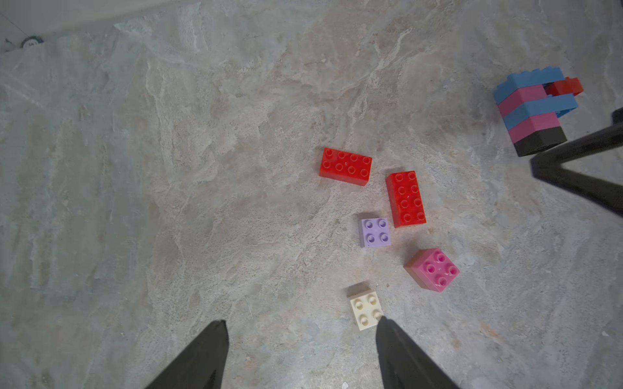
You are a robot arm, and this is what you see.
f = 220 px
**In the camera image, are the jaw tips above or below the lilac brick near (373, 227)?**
below

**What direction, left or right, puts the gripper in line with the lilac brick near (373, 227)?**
right

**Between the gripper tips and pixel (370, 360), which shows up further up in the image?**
the gripper tips

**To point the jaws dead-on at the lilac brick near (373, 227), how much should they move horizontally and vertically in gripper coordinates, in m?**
right 0.083; down 0.051

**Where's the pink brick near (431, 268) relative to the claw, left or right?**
right

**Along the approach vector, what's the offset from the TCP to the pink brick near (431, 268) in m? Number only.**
0.116

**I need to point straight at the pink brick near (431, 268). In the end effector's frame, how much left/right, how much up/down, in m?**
right 0.139; down 0.075

